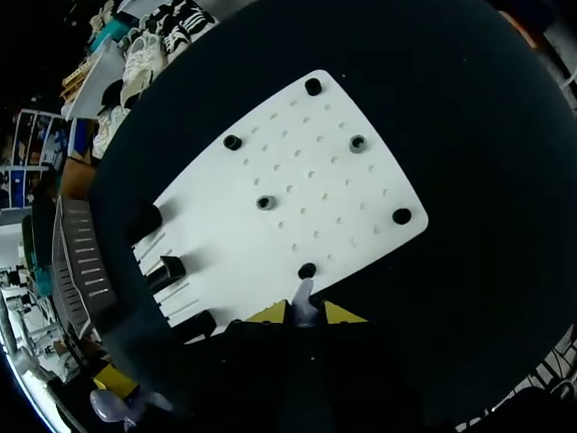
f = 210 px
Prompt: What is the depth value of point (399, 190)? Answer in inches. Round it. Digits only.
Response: 5

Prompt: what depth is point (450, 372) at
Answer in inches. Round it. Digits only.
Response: 5

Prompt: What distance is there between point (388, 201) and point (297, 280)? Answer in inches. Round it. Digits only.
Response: 4

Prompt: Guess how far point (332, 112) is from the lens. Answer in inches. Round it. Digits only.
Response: 6

